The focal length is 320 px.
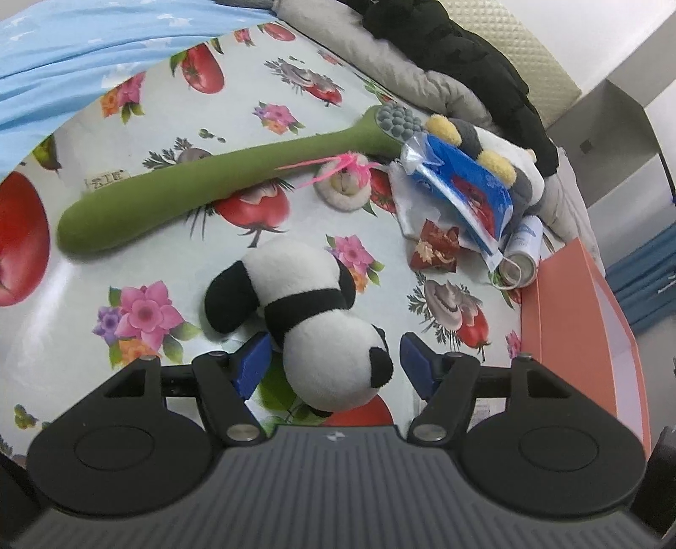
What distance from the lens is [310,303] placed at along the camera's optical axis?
146 millimetres

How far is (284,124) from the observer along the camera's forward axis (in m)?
0.317

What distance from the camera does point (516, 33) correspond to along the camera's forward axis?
124.1 cm

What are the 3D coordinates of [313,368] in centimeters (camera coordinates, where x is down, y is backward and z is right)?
(4.4, -13.1, -1.0)

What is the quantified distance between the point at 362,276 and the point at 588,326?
267mm

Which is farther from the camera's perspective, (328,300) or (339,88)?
(339,88)

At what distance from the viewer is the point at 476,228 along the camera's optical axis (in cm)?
32.7

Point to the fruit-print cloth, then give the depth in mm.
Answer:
(178,97), 234 mm

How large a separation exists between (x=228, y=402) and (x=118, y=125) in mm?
216

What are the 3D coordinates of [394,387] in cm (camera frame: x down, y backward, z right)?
(9.1, -22.3, 4.3)

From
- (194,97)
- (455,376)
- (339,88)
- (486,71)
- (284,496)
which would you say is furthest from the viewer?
(486,71)

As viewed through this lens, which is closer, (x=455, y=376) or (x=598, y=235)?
(x=455, y=376)

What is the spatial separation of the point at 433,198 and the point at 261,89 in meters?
0.238

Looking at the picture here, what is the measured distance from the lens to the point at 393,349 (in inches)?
9.56

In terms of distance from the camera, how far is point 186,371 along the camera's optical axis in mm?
88

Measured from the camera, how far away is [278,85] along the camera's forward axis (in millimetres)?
349

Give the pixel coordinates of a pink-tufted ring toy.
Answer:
(344, 186)

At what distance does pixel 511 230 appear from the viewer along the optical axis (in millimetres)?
465

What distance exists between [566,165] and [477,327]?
121.4 centimetres
